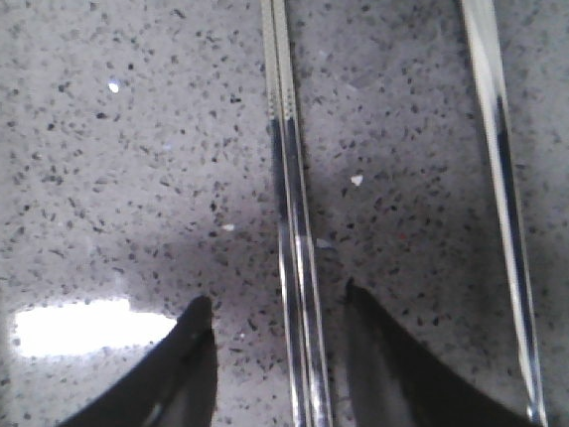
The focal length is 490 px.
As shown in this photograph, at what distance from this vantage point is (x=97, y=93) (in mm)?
146

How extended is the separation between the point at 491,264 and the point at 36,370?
0.143 m

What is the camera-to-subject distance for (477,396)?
7.3cm

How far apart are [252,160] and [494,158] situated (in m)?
0.071

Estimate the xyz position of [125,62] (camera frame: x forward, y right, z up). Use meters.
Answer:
(0.145, -0.048, 0.046)

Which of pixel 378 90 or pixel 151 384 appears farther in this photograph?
pixel 378 90

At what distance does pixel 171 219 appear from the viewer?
14.9cm

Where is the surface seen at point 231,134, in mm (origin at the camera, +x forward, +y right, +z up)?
(147, -16, 24)

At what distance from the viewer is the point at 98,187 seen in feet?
0.486

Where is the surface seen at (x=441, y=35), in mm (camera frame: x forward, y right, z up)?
(146, 47, 53)

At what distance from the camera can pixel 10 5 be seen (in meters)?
0.144

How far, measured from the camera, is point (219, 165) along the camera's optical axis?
14.8cm

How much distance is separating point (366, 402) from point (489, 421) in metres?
0.031

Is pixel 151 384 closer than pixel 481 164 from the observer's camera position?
Yes

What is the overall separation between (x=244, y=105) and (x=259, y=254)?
0.046 meters

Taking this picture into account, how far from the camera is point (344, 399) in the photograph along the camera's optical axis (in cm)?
15.4

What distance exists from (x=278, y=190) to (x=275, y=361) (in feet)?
0.174

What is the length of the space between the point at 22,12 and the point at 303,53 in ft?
0.280

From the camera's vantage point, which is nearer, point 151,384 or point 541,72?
point 151,384

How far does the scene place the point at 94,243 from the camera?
15.0cm

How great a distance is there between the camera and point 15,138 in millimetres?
147
